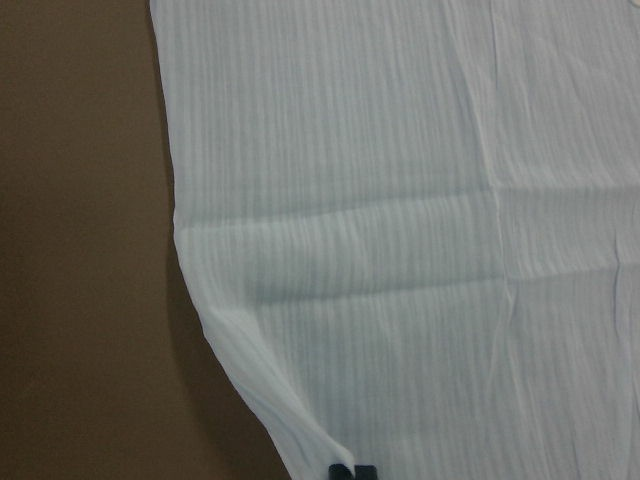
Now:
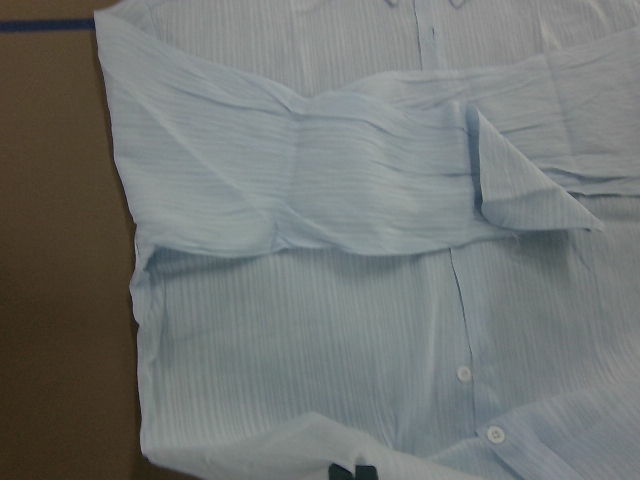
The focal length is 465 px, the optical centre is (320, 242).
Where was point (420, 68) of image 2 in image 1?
out of view
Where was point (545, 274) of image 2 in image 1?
out of view
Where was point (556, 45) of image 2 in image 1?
out of view
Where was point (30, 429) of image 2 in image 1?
[85, 407]
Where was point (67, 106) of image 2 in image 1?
out of view
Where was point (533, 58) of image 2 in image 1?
out of view
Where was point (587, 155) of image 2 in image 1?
out of view
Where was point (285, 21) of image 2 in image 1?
out of view
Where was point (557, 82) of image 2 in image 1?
out of view
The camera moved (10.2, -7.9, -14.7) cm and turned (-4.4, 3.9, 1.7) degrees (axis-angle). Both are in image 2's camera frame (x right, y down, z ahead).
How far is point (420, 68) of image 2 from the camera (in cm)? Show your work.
Match in image 1: out of view, so can't triangulate
Depth ≈ 42.4 cm
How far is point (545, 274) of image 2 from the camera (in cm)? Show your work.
Match in image 1: out of view, so can't triangulate
Depth ≈ 41.5 cm
